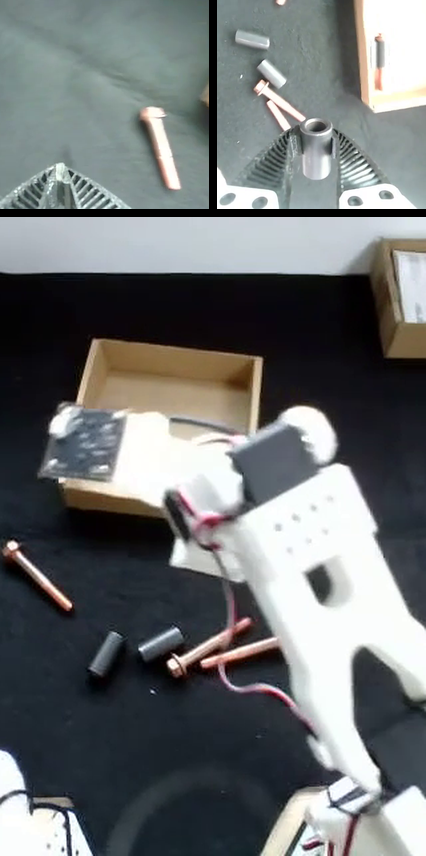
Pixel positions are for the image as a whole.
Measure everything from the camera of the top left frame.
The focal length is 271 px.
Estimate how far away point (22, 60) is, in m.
0.23
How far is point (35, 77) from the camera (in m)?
0.23
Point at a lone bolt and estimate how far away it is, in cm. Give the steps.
Pixel: (160, 147)
Endpoints: (149, 107), (179, 188)
Apparent span = √((179 − 149)² + (188 − 107)²) = 86 px
Actual span ≈ 7.7 cm
Depth = focal length × actual span / apparent span = 271 × 7.7 / 86 = 24.3 cm
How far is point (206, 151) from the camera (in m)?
0.25
